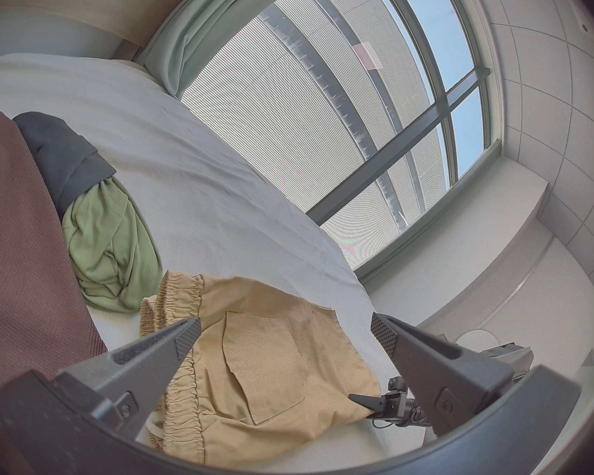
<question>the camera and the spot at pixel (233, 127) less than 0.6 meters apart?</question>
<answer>No</answer>
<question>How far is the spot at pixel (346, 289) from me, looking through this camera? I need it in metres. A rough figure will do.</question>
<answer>Approx. 0.9 meters</answer>
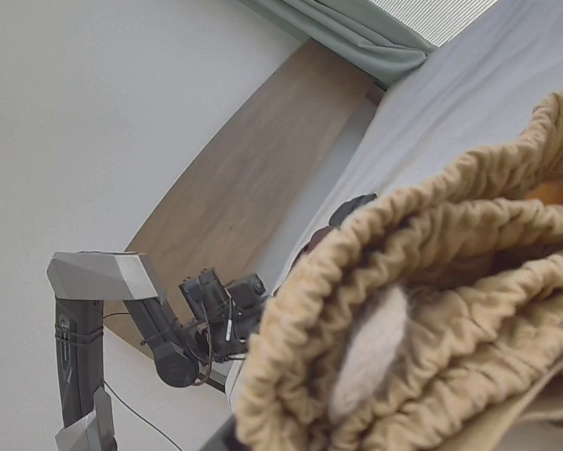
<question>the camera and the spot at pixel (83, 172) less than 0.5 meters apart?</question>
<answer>No</answer>
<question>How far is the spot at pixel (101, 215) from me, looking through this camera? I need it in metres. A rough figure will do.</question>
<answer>Approx. 1.0 meters</answer>
